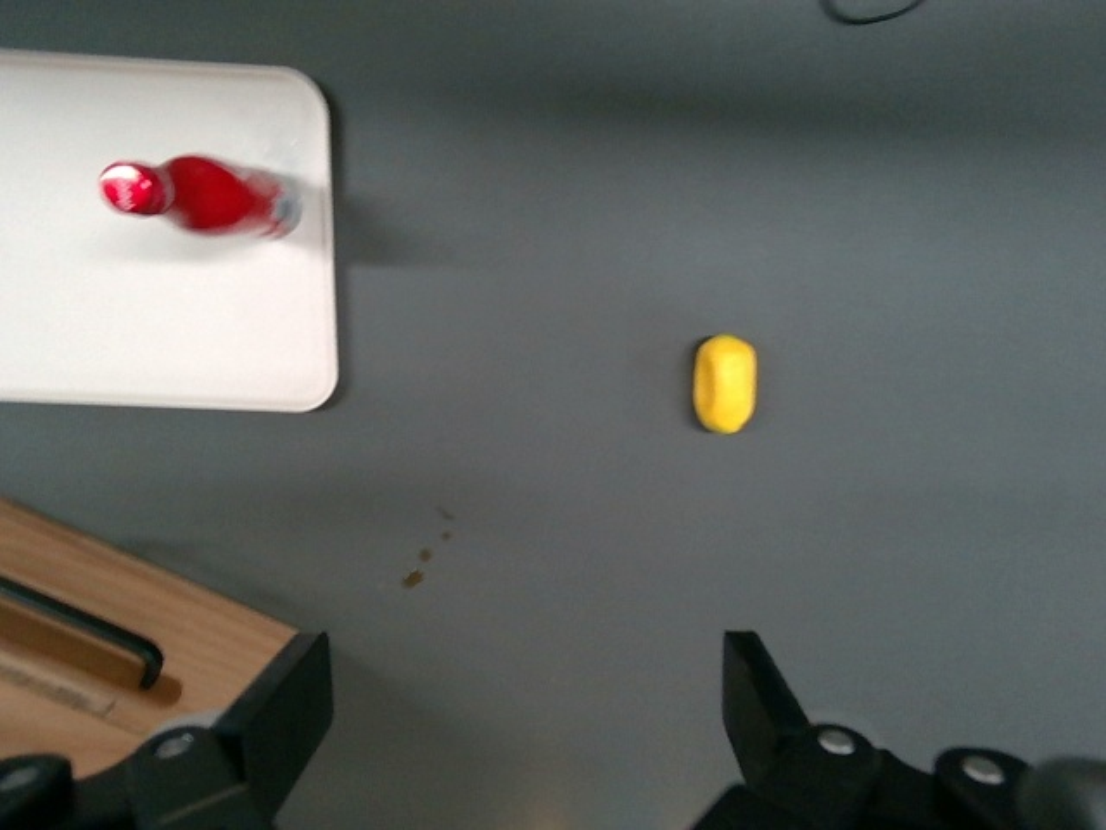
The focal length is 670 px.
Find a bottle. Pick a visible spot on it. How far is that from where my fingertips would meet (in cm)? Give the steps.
Where the fingertips would meet: at (519, 644), depth ≈ 15.5 cm
Bottle: at (204, 194), depth ≈ 40.2 cm
Forward = object depth - fingertip depth = 40.2 - 15.5 = 24.7 cm
Right of the fingertips ≈ -20.7 cm
Down from the fingertips ≈ -18.8 cm
Total distance = √(forward² + right² + down²) = √(24.7² + (-20.7)² + (-18.8)²) = 37.3 cm
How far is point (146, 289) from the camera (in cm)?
54.5
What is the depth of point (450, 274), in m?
0.549
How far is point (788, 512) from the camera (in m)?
0.612
